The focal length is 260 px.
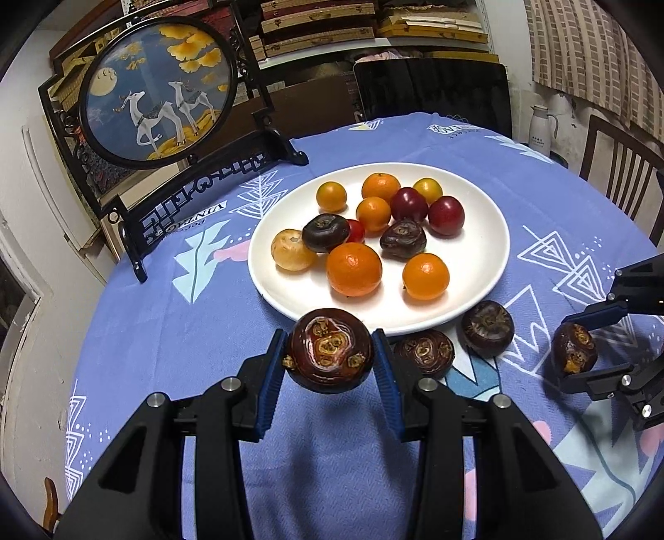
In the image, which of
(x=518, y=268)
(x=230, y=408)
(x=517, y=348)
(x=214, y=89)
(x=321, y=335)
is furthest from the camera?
(x=214, y=89)

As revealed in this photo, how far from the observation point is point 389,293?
206mm

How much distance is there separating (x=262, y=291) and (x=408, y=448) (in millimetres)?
156

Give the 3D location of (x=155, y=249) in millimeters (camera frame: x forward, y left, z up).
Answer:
(393, 321, 44)

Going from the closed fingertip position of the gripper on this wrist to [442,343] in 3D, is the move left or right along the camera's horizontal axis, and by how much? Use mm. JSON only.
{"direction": "right", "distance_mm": 75}

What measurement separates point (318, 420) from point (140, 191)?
1.345m

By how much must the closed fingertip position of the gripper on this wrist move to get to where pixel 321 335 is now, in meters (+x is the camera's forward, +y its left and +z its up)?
(-0.021, 0.003, 0.007)

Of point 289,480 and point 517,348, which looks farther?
point 517,348

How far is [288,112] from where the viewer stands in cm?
100.5

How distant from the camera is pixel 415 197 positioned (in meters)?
0.239

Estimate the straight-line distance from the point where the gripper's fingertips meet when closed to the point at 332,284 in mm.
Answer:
71

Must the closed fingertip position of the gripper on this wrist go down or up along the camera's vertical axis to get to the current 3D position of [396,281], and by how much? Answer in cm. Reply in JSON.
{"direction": "up", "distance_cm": 2.7}

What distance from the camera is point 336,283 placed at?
0.635 ft

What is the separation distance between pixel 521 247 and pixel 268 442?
290mm

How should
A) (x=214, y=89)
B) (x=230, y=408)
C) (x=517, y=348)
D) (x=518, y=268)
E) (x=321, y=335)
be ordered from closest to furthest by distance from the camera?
(x=230, y=408), (x=321, y=335), (x=517, y=348), (x=518, y=268), (x=214, y=89)

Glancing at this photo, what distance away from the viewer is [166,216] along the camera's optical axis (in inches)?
15.58

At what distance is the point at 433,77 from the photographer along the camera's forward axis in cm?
89.8

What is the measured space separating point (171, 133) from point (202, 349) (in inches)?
14.76

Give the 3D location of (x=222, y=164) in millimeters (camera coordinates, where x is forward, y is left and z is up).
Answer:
(437, 207, 212)

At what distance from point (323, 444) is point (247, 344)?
110 mm

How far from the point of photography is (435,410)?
2.55 inches

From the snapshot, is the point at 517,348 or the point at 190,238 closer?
the point at 517,348

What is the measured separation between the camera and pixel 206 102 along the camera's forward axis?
35.2 cm

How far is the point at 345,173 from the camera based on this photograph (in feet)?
1.076

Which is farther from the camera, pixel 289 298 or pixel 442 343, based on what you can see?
pixel 289 298

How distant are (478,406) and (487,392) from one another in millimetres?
93

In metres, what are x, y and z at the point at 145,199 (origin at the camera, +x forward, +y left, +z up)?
(0.355, 0.325, 0.130)
